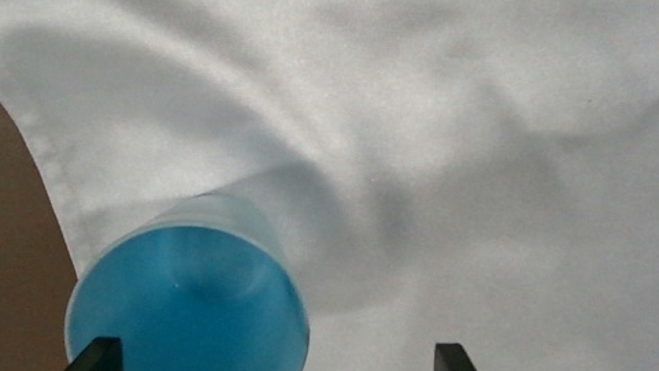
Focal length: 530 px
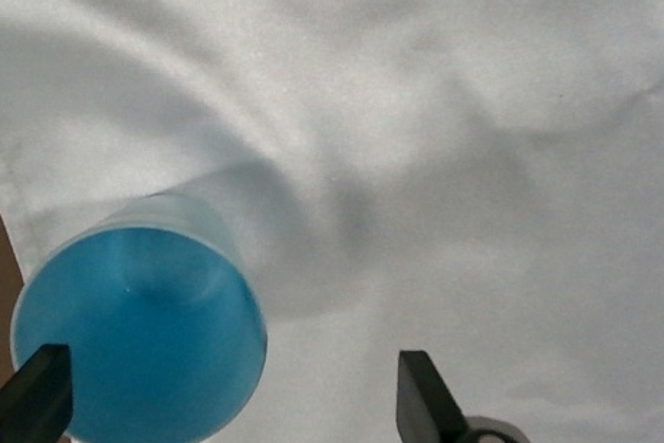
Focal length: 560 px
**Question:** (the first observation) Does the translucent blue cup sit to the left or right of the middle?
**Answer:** left

